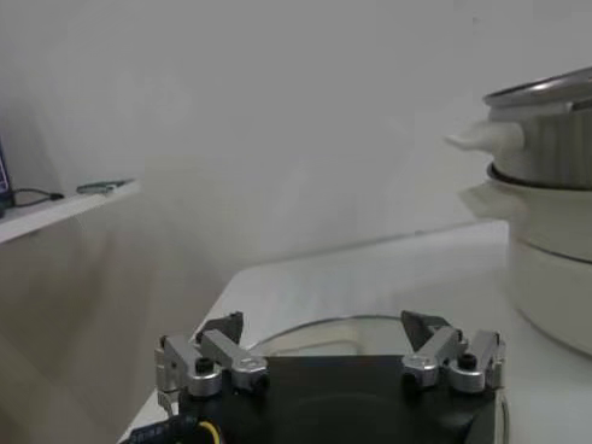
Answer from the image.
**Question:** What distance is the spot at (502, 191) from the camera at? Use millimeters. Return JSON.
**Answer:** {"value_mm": 341}

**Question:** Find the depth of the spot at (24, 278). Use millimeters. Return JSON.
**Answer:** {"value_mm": 866}

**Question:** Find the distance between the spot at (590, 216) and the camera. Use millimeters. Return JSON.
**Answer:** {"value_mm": 273}

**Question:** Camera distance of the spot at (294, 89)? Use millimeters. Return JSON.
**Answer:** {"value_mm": 681}

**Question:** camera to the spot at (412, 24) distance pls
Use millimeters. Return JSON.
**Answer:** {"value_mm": 627}

